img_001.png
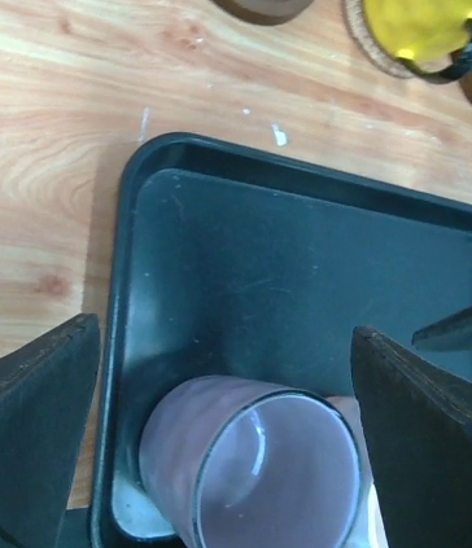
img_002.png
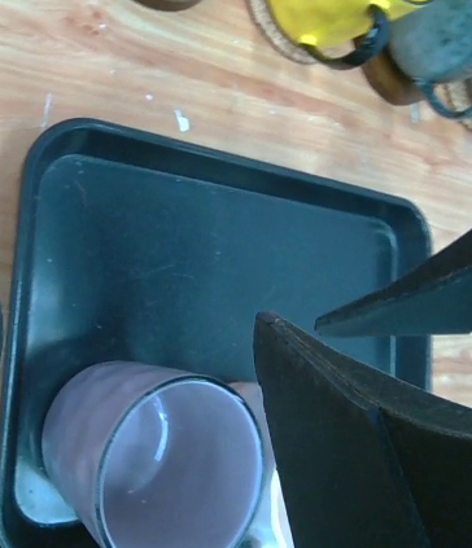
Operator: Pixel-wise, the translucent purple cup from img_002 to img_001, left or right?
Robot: right
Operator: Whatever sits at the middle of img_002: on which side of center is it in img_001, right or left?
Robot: right
